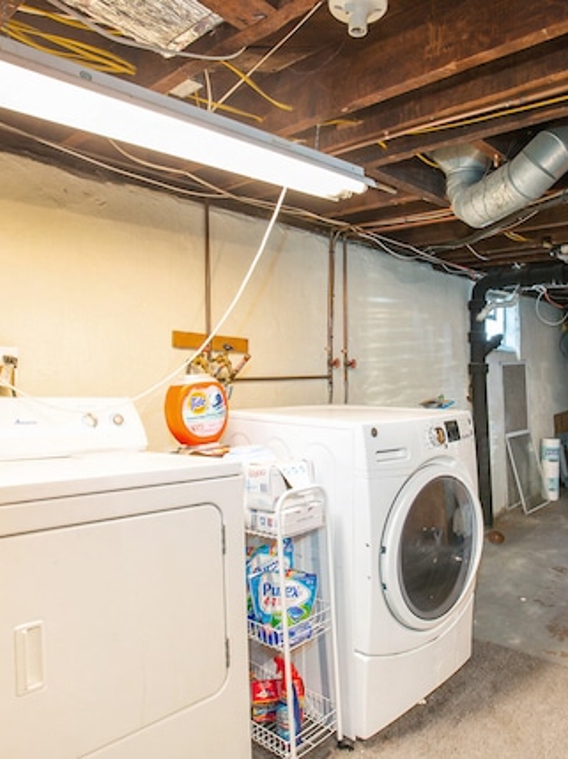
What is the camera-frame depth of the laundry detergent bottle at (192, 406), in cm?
212.1
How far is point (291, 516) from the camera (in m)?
1.855
